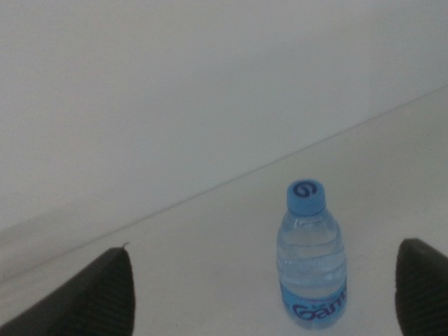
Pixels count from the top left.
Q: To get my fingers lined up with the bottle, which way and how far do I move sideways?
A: 48 mm right
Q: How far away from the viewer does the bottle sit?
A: 361 mm
